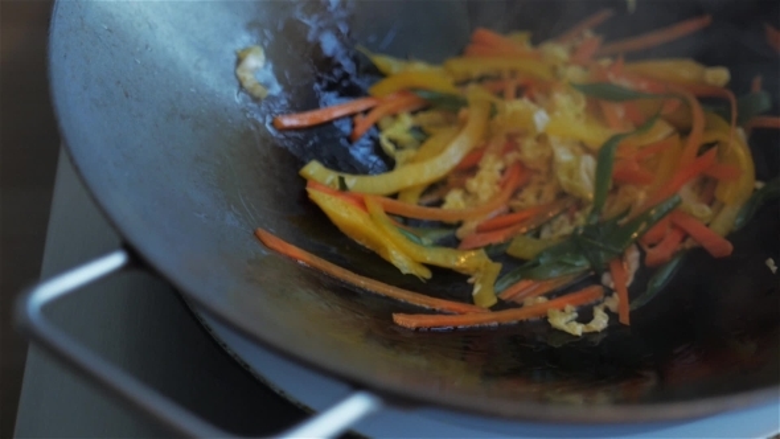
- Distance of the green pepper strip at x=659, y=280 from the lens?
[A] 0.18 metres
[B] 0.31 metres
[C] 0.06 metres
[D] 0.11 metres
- B
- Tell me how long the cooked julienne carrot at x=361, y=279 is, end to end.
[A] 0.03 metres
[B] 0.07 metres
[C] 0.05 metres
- B
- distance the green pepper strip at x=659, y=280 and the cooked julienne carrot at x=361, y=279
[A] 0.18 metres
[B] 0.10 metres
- B
